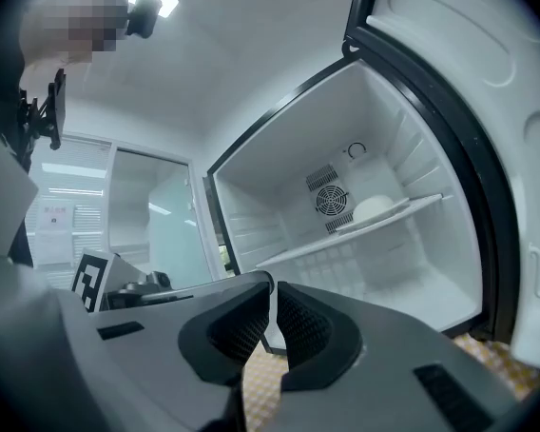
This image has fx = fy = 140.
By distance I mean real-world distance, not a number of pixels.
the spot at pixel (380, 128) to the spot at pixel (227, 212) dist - 36.8 cm
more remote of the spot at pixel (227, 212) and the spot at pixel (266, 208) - the spot at pixel (266, 208)
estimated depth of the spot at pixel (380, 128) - 21.6 cm
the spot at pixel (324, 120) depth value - 25.3 cm
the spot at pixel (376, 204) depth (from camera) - 23.9 cm
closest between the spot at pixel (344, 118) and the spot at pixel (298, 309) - the spot at pixel (298, 309)
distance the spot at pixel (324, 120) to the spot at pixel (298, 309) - 32.3 cm
